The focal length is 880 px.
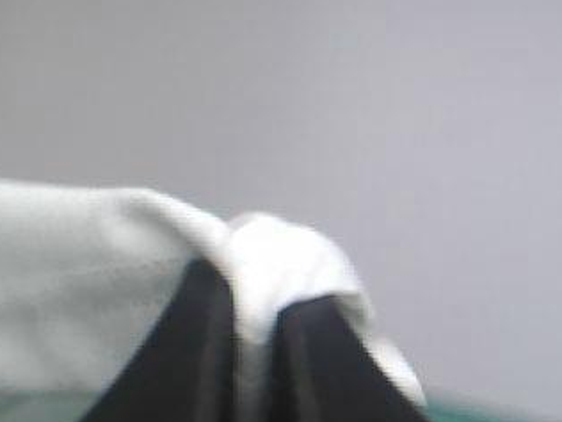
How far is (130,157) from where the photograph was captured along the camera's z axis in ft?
5.37

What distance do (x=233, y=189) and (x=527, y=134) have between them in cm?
58.8

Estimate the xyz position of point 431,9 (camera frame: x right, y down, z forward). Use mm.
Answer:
(350, -465, 2015)

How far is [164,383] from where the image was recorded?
0.09 metres

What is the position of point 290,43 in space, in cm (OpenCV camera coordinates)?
(2.3, -36.6, 190.6)

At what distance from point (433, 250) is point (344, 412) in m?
1.45

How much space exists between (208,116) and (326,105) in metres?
0.24

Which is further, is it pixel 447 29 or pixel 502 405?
pixel 447 29

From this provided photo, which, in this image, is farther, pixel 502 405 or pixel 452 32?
pixel 452 32

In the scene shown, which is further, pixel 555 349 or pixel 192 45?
pixel 192 45

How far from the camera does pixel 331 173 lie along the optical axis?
162.7 cm

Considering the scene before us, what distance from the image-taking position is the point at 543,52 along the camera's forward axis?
1.91m

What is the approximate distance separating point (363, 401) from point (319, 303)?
2.1 centimetres

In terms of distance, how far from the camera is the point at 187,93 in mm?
1773

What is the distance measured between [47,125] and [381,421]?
1.68 metres

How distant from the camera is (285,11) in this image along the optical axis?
199.2cm

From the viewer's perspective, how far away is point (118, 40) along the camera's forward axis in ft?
6.22

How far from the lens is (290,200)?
1.58 metres

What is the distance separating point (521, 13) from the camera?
201.3cm

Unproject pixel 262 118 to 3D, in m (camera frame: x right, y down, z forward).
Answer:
(-0.037, -0.182, 1.730)

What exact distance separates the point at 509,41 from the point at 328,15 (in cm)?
40.5
